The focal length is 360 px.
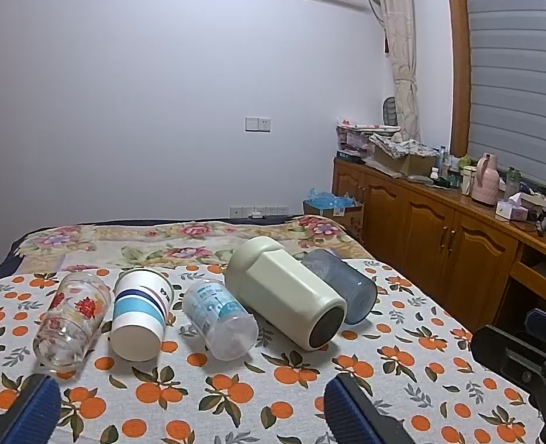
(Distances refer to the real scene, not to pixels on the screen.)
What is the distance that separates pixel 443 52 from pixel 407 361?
2.268 m

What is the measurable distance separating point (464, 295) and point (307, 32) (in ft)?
6.310

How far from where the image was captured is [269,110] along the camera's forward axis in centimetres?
237.0

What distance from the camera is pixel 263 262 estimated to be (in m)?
0.411

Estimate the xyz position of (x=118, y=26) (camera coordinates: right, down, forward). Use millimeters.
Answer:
(-862, -1267, 1853)

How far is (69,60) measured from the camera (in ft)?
5.911

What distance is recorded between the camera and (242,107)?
2298 mm

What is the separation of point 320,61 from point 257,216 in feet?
4.027

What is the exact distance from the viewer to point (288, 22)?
2.229 meters

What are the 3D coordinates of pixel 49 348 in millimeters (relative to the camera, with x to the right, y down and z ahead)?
(-203, 113, 268)

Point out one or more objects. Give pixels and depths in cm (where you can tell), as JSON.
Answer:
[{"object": "large cream flask", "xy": [283, 298], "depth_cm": 37.5}, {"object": "blue-grey cup", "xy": [342, 285]}, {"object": "wooden cabinet", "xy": [459, 236], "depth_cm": 154.6}, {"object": "clear floral glass", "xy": [69, 324]}, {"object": "clear plastic cup", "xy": [219, 320]}]

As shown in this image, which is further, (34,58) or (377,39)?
(377,39)

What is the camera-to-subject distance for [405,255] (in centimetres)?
190.8

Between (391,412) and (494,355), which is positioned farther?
(391,412)

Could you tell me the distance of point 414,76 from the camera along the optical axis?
2.213m

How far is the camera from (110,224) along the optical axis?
1.427 metres

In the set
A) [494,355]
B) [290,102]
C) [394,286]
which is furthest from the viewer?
[290,102]

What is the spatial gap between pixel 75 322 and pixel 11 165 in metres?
2.165
